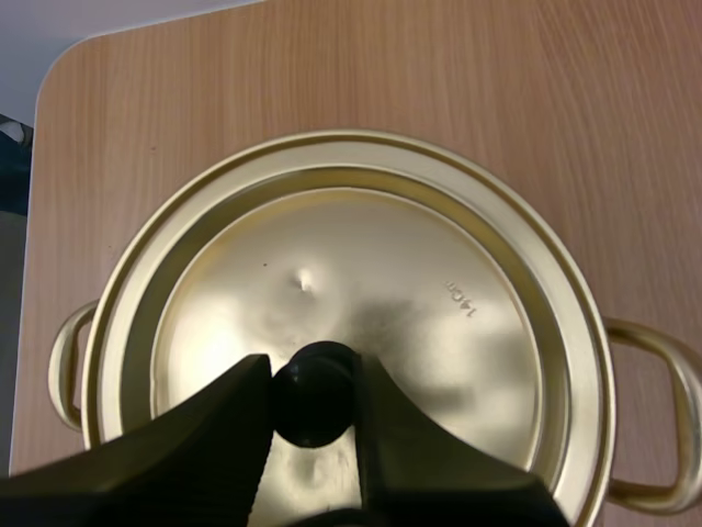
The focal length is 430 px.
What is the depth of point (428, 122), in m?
0.233
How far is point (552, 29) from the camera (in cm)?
22.5
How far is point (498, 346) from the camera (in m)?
0.144
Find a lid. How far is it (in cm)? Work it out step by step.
Position in the image: (371, 242)
Opposite edges: (116, 269), (605, 348)
Apparent span = √((605 - 116)² + (348 - 269)²) = 495 px
True span ≈ 17.7 cm
Distance = focal length · true span / apparent span = 430 · 17.7 / 495 = 15.4 cm
